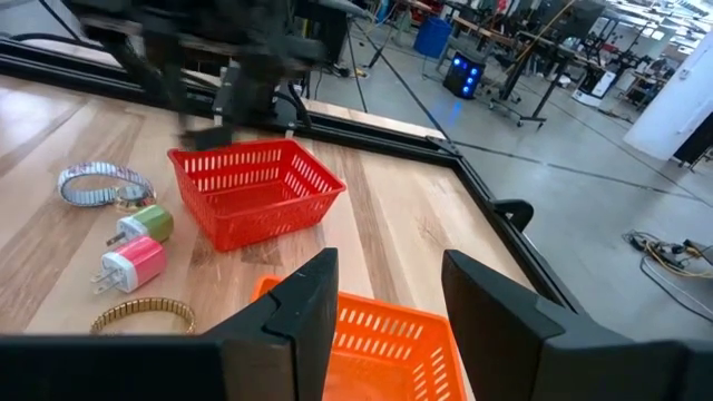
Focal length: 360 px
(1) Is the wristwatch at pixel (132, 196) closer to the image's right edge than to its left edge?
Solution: No
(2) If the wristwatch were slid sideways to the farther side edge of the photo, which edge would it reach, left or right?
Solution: Right
